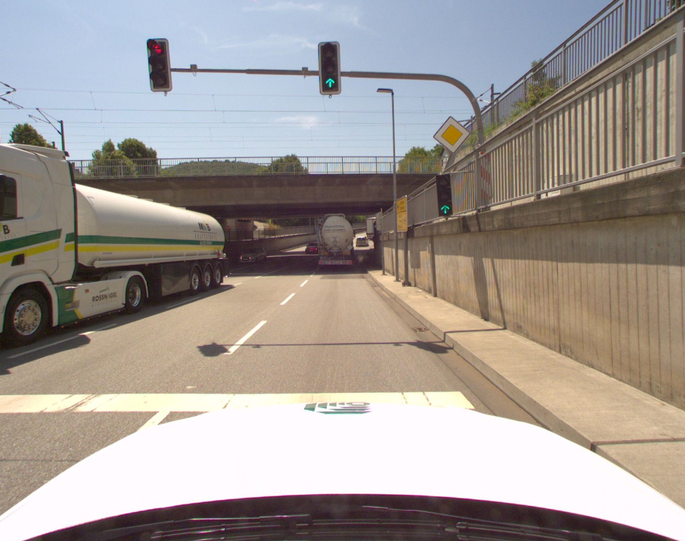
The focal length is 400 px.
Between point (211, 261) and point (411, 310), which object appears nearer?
point (411, 310)

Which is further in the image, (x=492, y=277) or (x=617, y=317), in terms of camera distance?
(x=492, y=277)

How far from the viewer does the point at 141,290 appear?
10931 mm

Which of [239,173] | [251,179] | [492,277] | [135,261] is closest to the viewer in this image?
[492,277]

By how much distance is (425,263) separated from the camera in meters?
13.3

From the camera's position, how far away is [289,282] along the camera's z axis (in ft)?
67.2

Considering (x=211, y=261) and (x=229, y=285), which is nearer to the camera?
(x=211, y=261)

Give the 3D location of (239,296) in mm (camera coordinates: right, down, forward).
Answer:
(-3791, 930, 14624)

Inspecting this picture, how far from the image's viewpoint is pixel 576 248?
189 inches

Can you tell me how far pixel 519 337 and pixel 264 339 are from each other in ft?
14.0

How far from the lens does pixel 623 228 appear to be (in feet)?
13.1

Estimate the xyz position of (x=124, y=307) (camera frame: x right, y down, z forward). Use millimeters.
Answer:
(-5390, 899, 9857)

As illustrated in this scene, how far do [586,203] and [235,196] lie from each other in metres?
27.0

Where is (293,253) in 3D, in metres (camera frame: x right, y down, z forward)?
(-6.67, -2.32, 53.83)

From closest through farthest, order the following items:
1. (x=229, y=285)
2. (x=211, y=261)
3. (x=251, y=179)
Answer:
(x=211, y=261)
(x=229, y=285)
(x=251, y=179)

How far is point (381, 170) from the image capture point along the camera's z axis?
2791 cm

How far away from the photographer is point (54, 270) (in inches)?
294

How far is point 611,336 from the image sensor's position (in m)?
4.37

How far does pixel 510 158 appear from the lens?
662 centimetres

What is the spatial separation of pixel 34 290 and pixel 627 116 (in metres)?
8.95

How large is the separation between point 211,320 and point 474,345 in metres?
6.13

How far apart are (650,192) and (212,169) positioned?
1019 inches

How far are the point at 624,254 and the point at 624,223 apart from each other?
0.30 meters
